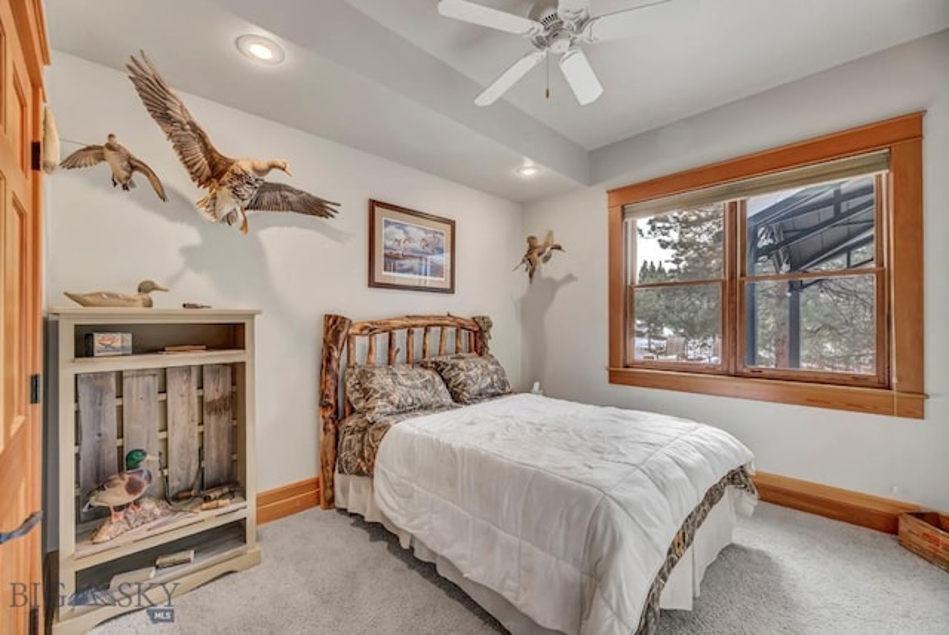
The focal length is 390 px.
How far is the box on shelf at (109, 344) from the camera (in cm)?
174.3
